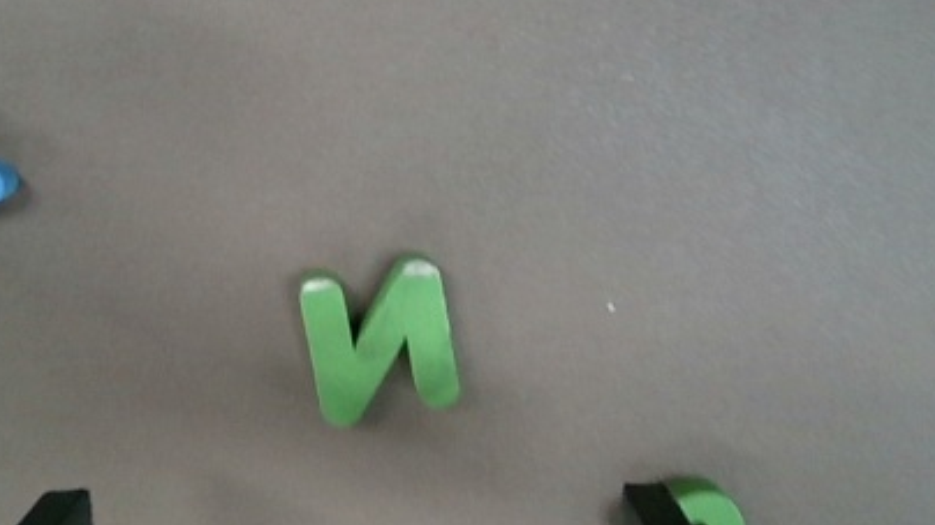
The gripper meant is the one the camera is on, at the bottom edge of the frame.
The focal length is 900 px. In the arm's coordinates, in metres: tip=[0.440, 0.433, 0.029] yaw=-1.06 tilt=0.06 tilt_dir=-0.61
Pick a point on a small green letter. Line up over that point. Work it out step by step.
Small green letter: at (408, 311)
Spot straight below the gripper: (358, 433)
Error right in the picture ≈ 0.012 m
Error up in the picture ≈ 0.029 m
Picture right, in the arm's axes = (cos(yaw), sin(yaw)) = (cos(-1.06), sin(-1.06)) = (0.489, -0.872)
Picture up, in the arm's axes = (-sin(yaw), cos(yaw)) = (0.872, 0.489)
Move = error right · picture right + error up · picture up = 0.012 · (0.489, -0.872) + 0.029 · (0.872, 0.489) = (0.031, 0.004) m
Goal = tip + move = (0.440, 0.433) + (0.031, 0.004) = (0.471, 0.437) m
Length of the move = √(0.031² + 0.004²) = 0.031 m
Lined up to begin with (within 0.02 m)? 0.031 ≥ 0.02, so no
